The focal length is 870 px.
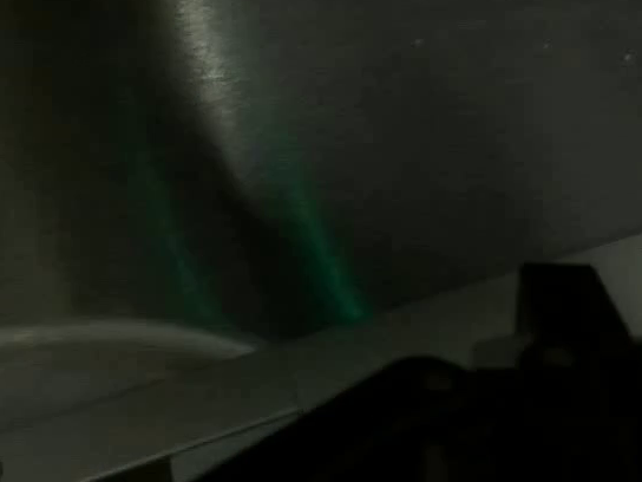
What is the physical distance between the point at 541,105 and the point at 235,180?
0.103 m

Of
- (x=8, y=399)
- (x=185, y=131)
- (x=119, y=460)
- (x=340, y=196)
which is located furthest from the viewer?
(x=185, y=131)

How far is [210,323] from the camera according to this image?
23.5 centimetres

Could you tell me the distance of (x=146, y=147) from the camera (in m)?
0.298

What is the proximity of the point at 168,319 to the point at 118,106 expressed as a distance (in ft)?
0.367

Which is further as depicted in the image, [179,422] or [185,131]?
[185,131]

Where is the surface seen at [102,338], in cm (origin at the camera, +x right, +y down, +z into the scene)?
(-5.7, 2.6, 23.6)

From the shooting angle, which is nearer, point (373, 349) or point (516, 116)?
point (373, 349)

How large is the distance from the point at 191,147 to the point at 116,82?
57mm

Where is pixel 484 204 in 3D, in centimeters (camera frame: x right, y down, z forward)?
(4.8, -1.1, 25.1)

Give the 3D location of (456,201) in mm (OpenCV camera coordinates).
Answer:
(40, -12, 255)

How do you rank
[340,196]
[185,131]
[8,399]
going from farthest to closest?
1. [185,131]
2. [340,196]
3. [8,399]

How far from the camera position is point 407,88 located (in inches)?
11.90

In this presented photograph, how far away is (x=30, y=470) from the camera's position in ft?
0.627

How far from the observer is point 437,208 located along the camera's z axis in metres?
0.254

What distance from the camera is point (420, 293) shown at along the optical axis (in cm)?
23.0

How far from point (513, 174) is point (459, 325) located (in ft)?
0.244

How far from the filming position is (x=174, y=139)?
11.75 inches

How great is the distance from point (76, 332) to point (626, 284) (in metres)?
0.144

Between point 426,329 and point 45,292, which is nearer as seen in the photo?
point 426,329

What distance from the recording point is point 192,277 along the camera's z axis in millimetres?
249

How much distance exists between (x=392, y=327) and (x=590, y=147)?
0.102 m

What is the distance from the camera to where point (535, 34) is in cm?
31.5
